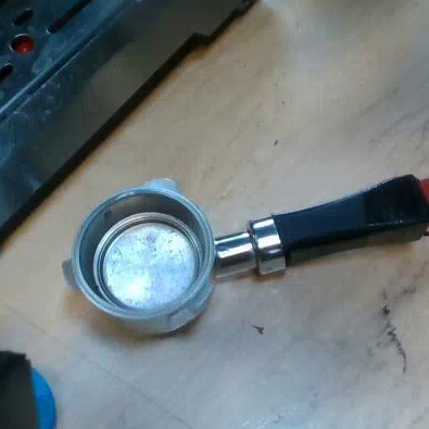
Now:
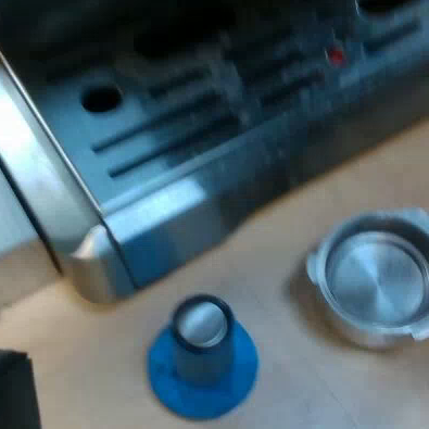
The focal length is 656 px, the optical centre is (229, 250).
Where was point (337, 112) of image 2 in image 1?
[43, 104]
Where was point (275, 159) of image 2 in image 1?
out of view
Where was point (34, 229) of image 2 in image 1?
out of view
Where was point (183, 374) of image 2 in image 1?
out of view
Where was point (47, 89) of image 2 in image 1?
out of view
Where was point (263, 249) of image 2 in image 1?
[27, 273]
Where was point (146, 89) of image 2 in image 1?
out of view
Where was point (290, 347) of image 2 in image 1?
[86, 364]
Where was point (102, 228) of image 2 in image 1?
out of view
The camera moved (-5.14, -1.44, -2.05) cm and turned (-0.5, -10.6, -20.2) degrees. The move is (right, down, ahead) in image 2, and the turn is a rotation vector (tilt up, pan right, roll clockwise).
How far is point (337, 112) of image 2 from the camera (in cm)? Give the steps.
Same point in image 1: (43, 104)
Lens distortion: small
Without the rotation = (43, 104) rotated by (0.5, 10.6, 20.2) degrees = (227, 69)
Disparity in x = 227 - 337 = -110 px
Pixels from centre = 227 - 229 = -2 px
Depth = (focal length * move right - pixels from centre * move ahead) / disparity = (656 * (-5.14) - (-2) * (-2.05)) / (-110) = (-3371.84 - 4.1) / (-110) = -3375.94 / (-110) = 30.7 cm
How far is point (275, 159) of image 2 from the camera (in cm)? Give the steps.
Same point in image 1: out of view, so can't triangulate
Estimated depth: about 30.1 cm
